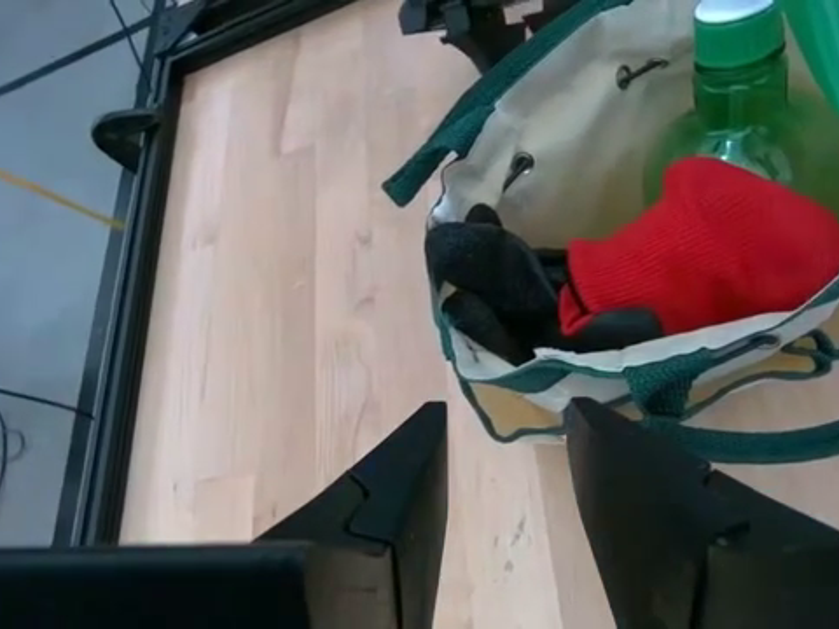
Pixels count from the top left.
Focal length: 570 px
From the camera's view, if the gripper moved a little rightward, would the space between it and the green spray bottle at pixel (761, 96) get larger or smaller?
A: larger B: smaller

B: smaller

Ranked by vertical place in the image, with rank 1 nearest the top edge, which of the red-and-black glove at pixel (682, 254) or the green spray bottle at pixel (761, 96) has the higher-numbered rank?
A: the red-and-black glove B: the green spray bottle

A: the red-and-black glove

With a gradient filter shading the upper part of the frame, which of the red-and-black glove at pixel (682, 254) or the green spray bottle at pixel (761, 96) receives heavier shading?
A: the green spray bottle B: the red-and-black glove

A: the green spray bottle

